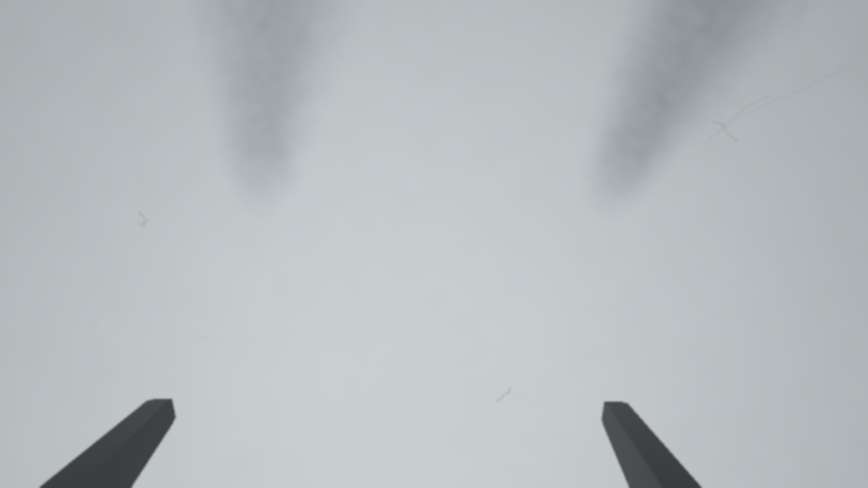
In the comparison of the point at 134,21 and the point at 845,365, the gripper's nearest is the point at 134,21.
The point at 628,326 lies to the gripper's right.
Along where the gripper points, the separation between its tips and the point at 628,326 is 2.1in.
